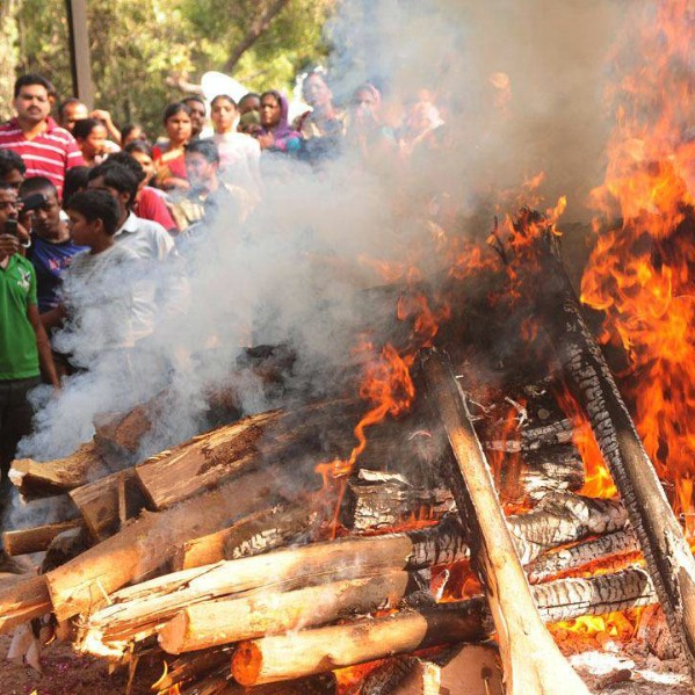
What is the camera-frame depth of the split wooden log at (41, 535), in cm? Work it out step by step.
Opposite edges: (2, 539), (81, 525)
Physical size across the line of sight ≈ 34.7 cm
Size in pixels = √((81 - 2)² + (539 - 525)²) = 80 px
Focal length ≈ 960 px
Depth = focal length × physical size / size in pixels = 960 × 34.7 / 80 = 416.4 cm
